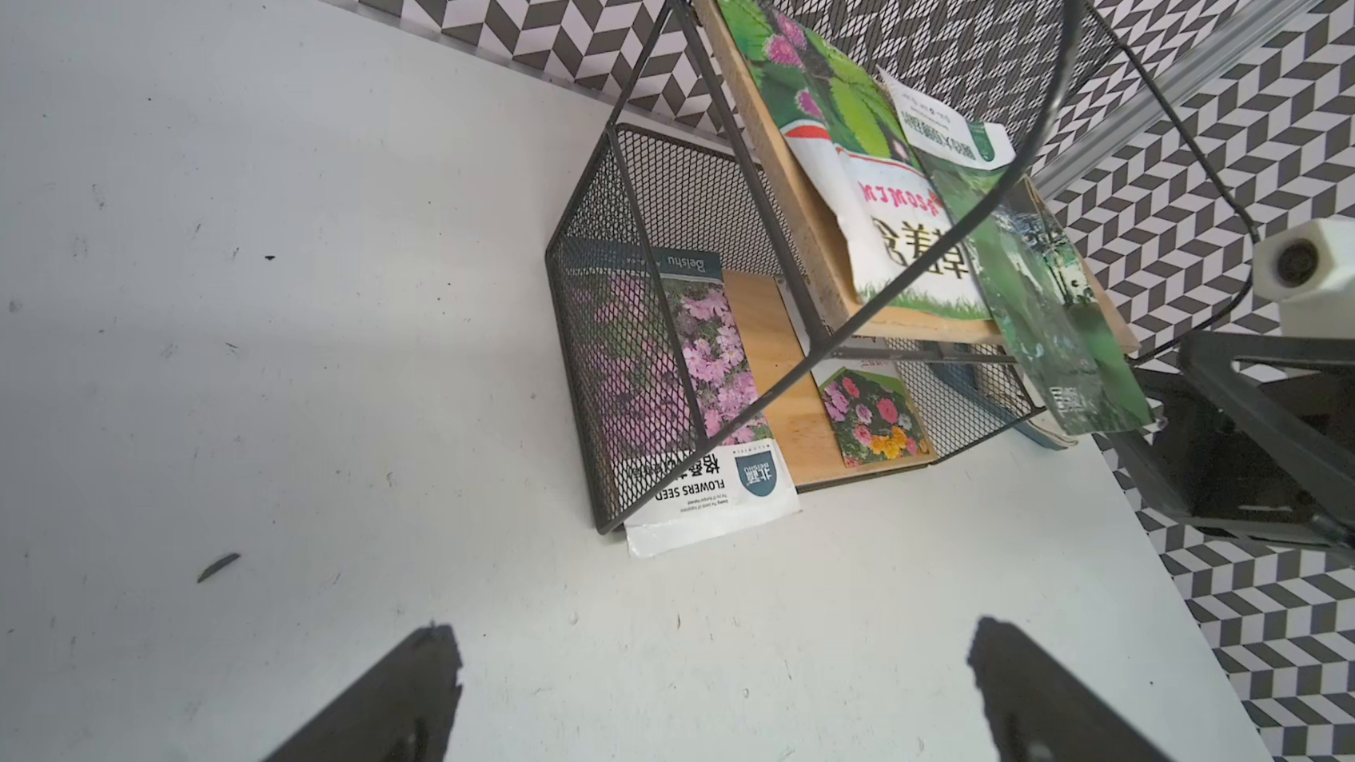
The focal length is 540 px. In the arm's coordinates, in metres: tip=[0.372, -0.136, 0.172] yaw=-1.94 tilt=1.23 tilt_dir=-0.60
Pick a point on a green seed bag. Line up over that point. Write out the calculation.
Green seed bag: pixel (1041, 317)
Where the gripper would land: (459, 717)
Offset right in the image ≈ 0.181 m
Offset up in the image ≈ 0.136 m
Image right, in the arm's axes = (cos(yaw), sin(yaw)) = (cos(-1.94), sin(-1.94)) = (-0.361, -0.933)
Image up, in the arm's axes = (-sin(yaw), cos(yaw)) = (0.933, -0.361)
Move = offset right · image right + offset up · image up = 0.181 · (-0.361, -0.933) + 0.136 · (0.933, -0.361) = (0.062, -0.218) m
New position = tip + move = (0.372, -0.136) + (0.062, -0.218) = (0.434, -0.354) m
Distance to move = √(0.062² + (-0.218)²) = 0.227 m
Lined up to begin with (within 0.02 m)? 0.227 ≥ 0.02, so no
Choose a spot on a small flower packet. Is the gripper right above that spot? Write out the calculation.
Small flower packet: pixel (870, 418)
Where the gripper would land: (459, 717)
Offset right in the image ≈ 0.256 m
Offset up in the image ≈ 0.188 m
Image right, in the arm's axes = (cos(yaw), sin(yaw)) = (cos(-1.94), sin(-1.94)) = (-0.361, -0.933)
Image up, in the arm's axes = (-sin(yaw), cos(yaw)) = (0.933, -0.361)
Move = offset right · image right + offset up · image up = 0.256 · (-0.361, -0.933) + 0.188 · (0.933, -0.361) = (0.083, -0.307) m
New position = tip + move = (0.372, -0.136) + (0.083, -0.307) = (0.455, -0.443) m
Distance to move = √(0.083² + (-0.307)²) = 0.318 m
Lined up (within 0.02 m)? 0.318 ≥ 0.02, so no
